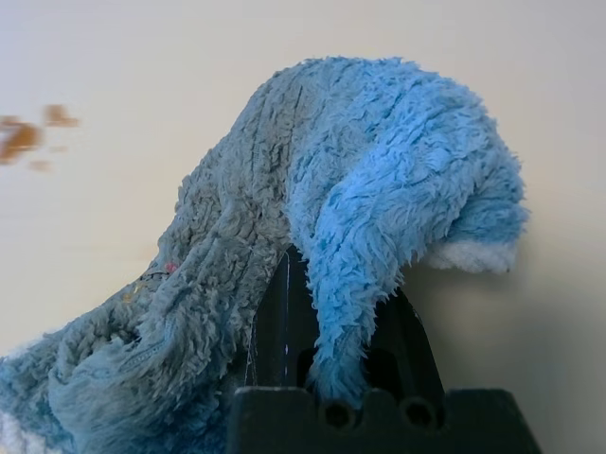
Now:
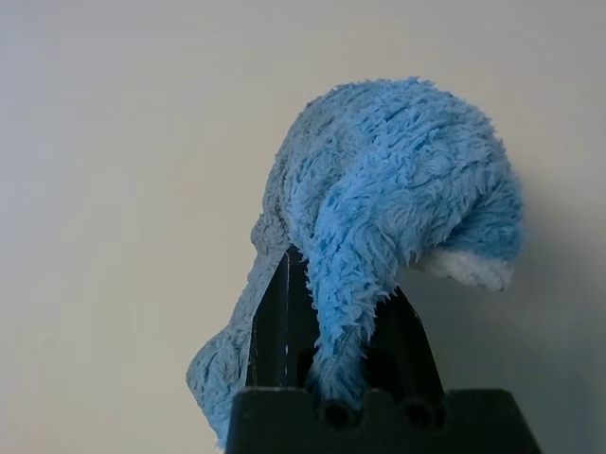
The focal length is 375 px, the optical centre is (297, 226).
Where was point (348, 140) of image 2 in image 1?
moved
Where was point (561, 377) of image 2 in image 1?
out of view
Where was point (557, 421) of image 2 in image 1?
out of view
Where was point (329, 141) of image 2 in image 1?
moved
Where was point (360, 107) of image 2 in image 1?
moved
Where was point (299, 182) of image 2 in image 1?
moved
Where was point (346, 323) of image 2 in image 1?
moved
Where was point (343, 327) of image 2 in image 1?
moved
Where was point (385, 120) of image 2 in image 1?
moved
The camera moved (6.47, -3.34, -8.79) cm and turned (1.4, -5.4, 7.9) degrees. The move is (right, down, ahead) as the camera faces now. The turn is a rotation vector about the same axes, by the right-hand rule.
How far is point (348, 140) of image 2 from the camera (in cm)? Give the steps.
In image 1: it moved, so can't triangulate
Estimated depth ≈ 9.8 cm
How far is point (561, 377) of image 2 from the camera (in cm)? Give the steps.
In image 1: out of view, so can't triangulate
Estimated depth ≈ 15.1 cm
